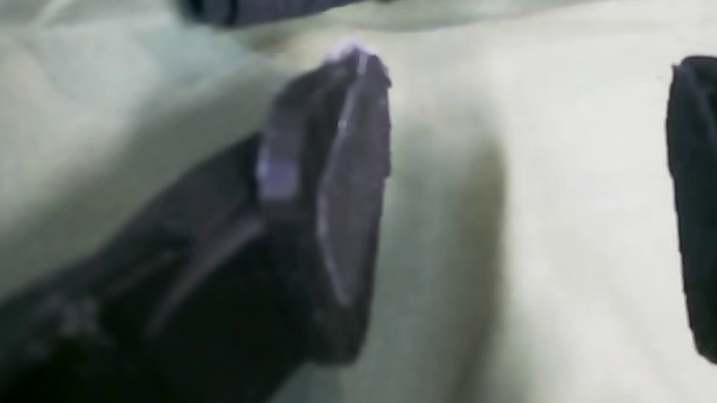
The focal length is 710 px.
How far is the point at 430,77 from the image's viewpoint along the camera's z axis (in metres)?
0.156

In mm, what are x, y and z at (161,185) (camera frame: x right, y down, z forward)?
(-33, -3, 136)

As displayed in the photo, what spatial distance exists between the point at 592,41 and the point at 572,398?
0.292 feet

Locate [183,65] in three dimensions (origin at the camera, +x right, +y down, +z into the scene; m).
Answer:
(-0.030, -0.025, 0.139)

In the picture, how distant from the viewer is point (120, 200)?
0.134 meters

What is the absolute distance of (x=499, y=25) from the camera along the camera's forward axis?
0.163m

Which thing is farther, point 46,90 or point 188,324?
point 46,90

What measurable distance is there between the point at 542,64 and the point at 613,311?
0.063 meters

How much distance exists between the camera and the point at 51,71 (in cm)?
13.2

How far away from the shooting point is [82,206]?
0.433ft

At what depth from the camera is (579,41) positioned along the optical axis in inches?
6.76

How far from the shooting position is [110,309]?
0.071 metres

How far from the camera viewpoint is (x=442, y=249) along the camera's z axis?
0.153 metres

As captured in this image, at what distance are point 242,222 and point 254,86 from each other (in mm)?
66

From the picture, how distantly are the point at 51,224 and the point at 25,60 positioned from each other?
0.089 ft

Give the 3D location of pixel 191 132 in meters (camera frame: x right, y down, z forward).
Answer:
(-0.029, -0.013, 0.138)

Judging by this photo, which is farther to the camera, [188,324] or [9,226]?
[9,226]

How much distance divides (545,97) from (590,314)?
0.054 m

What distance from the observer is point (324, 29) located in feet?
0.487

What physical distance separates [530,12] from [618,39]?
0.092 ft

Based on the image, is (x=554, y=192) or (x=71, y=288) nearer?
(x=71, y=288)
